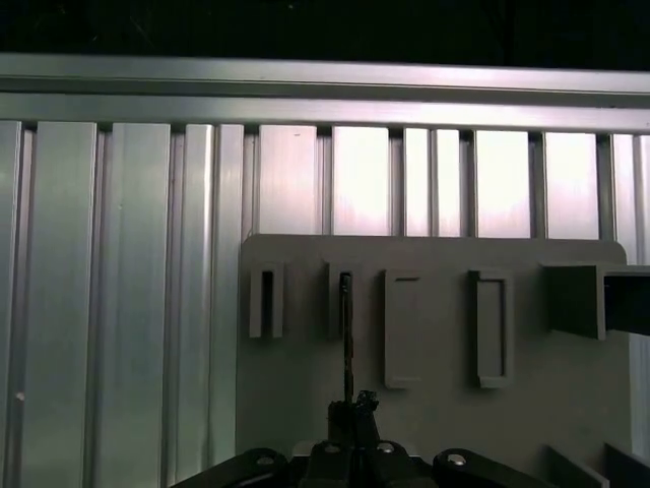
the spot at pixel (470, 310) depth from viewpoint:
8.3 inches.
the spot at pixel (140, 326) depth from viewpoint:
8.2 inches.
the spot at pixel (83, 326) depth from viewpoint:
8.2 inches.
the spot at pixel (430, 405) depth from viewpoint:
8.2 inches.
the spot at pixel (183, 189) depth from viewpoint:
8.5 inches.
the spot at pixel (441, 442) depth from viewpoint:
8.2 inches.
